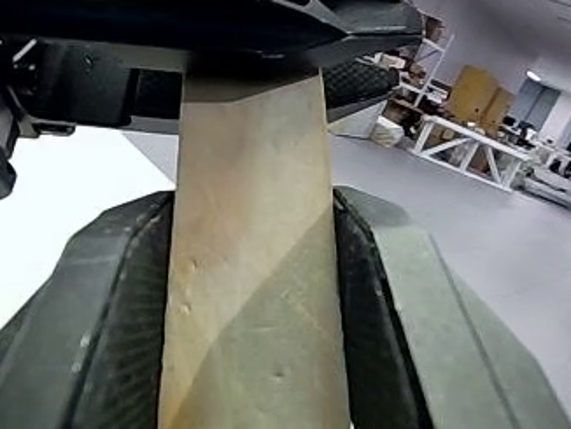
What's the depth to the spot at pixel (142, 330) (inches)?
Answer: About 3.0in.
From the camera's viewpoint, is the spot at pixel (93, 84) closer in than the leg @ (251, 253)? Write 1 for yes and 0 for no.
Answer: 0
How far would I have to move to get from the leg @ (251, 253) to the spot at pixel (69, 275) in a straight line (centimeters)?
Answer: Roughly 3.1cm.
